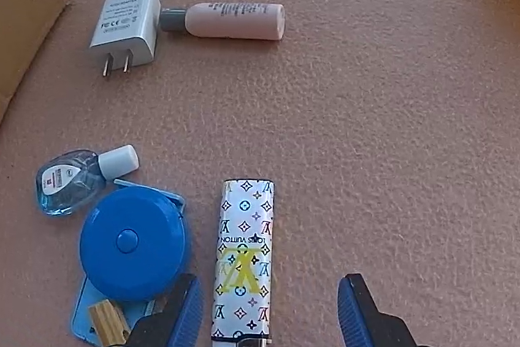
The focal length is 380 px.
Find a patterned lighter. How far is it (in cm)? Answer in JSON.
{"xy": [241, 276], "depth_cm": 14.8}
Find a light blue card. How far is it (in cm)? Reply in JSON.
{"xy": [83, 312], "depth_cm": 15.3}
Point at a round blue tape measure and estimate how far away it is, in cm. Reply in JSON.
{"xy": [133, 242], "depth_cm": 14.8}
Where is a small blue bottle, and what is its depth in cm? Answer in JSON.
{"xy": [68, 180], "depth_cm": 16.3}
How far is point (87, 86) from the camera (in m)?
0.203
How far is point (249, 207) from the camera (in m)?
0.159
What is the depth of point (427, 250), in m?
0.155
